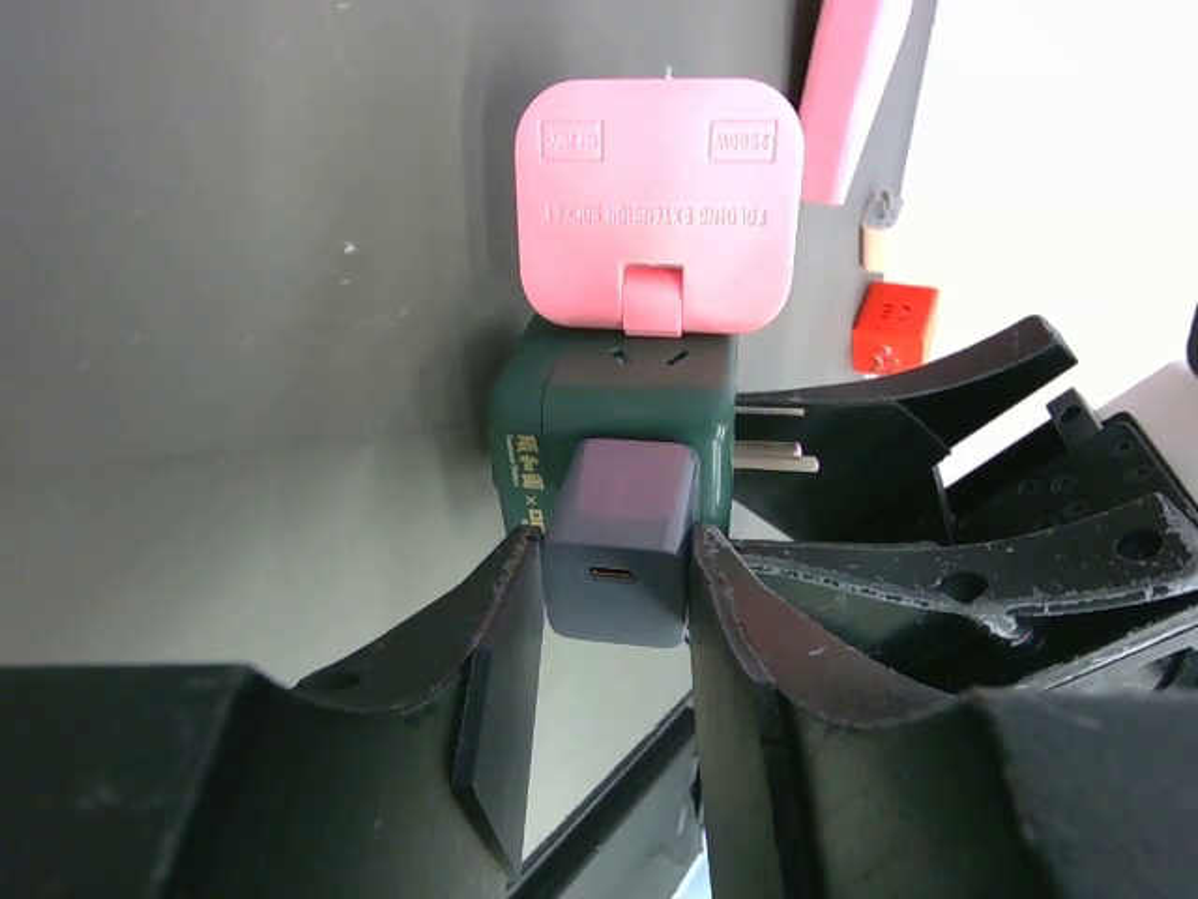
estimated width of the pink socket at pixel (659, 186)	2.5 inches.
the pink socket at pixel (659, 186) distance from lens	6.4 inches.
